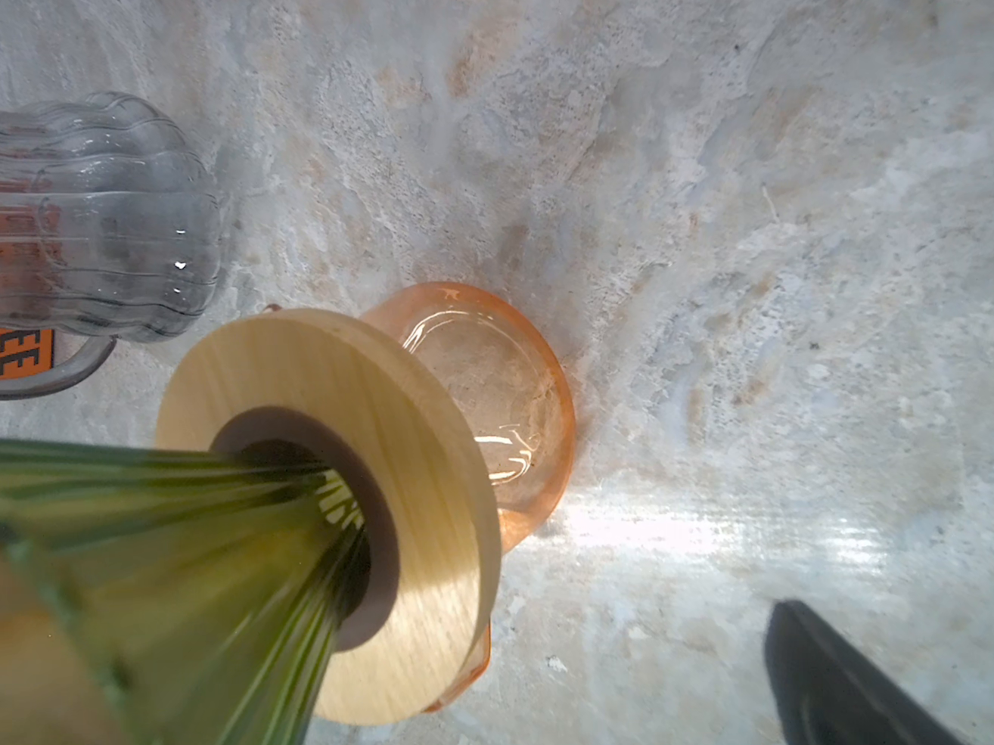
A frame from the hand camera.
(1) Is my end effector aligned on the wooden collar located at [424, 436] inside 2 inches?
Solution: Yes
(2) What forward distance along the gripper's pointing direction separates the fingertips from the wooden collar located at [424, 436]? Give it in inches.
Solution: 1.0
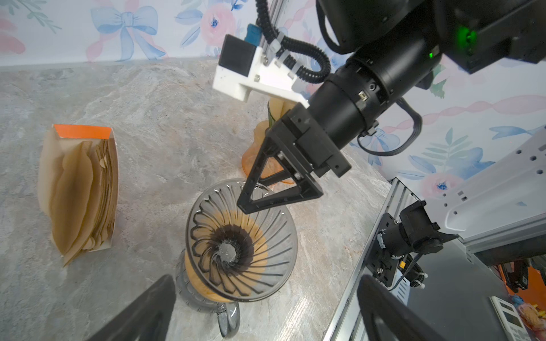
(3) What forward distance along the gripper's pointing direction separates the fingertips from the coffee filters located at [74, 189]? Give it in inches.
Solution: 5.7
